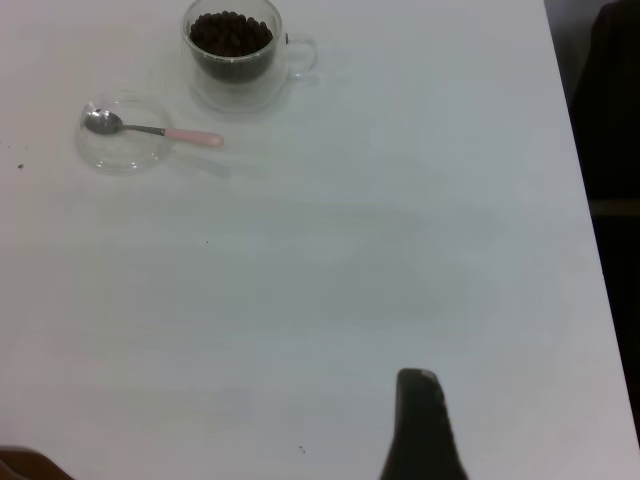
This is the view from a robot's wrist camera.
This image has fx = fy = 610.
(1) Depth of the surface at (x=429, y=242) from the viewer in m? Just the number.
Solution: 0.526
(2) Depth of the surface at (x=464, y=244) from the viewer in m? Just the number.
Solution: 0.527
(3) Depth of the surface at (x=216, y=122) from the viewer in m? Just the number.
Solution: 0.573
